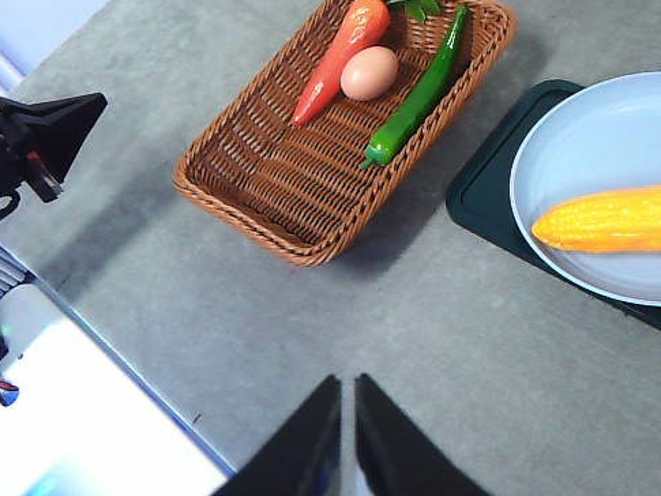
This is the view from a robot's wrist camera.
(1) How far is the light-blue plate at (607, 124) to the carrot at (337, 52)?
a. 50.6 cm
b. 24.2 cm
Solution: b
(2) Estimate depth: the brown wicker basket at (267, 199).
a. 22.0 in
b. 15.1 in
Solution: a
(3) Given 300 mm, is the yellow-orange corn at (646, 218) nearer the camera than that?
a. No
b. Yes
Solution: a
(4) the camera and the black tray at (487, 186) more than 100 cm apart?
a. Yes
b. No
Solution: b
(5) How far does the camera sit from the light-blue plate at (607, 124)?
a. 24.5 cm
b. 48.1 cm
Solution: b
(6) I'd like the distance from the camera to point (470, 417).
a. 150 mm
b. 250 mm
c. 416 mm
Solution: c
